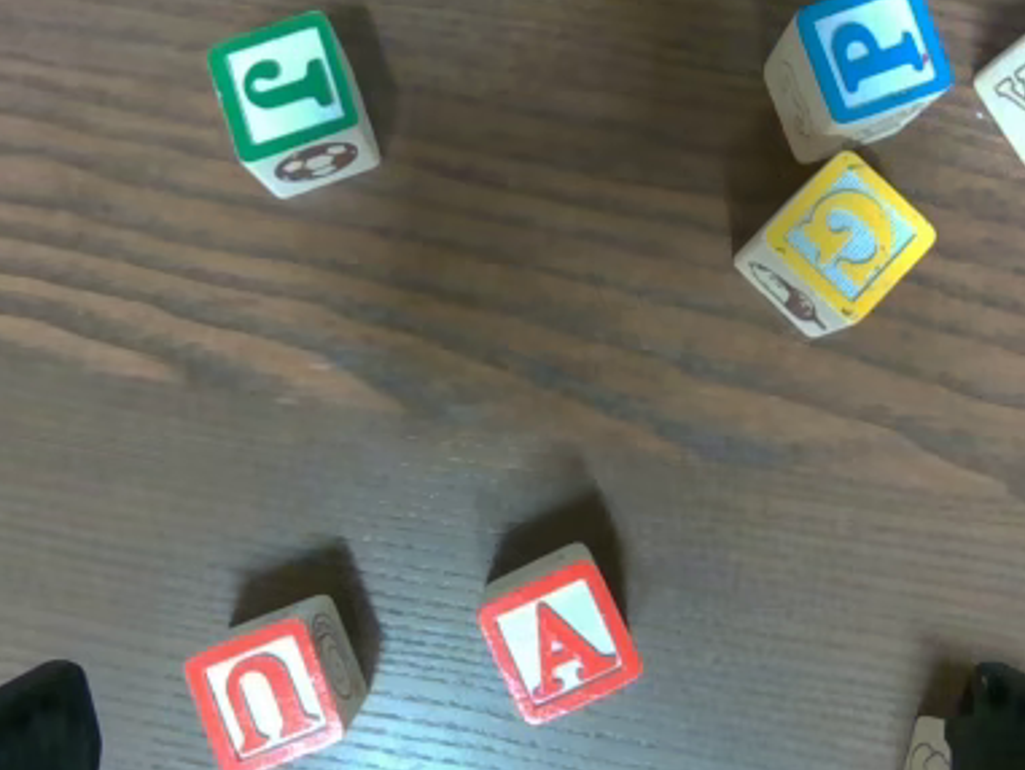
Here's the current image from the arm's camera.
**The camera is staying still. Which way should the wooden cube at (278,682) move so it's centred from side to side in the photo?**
Right

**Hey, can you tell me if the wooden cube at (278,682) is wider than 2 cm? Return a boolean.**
True

